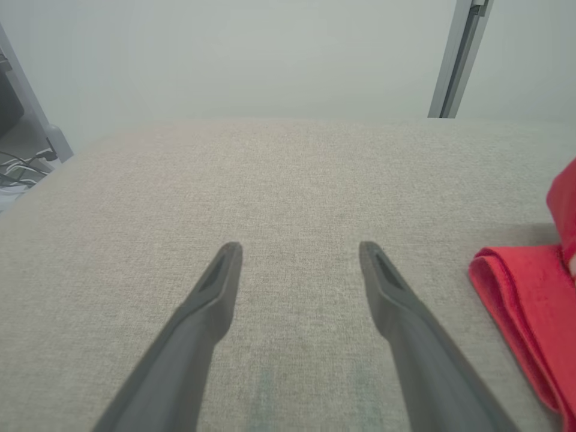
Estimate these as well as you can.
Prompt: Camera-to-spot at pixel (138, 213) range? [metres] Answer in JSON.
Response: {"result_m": 0.249}

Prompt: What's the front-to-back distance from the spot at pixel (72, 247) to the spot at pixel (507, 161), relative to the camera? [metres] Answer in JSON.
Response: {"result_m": 0.056}

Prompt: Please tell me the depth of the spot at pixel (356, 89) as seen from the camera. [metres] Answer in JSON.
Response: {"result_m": 0.670}

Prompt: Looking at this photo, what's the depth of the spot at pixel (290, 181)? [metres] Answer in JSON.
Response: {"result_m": 0.269}

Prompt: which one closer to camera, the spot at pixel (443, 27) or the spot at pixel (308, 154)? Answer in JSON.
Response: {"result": "spot at pixel (308, 154)"}

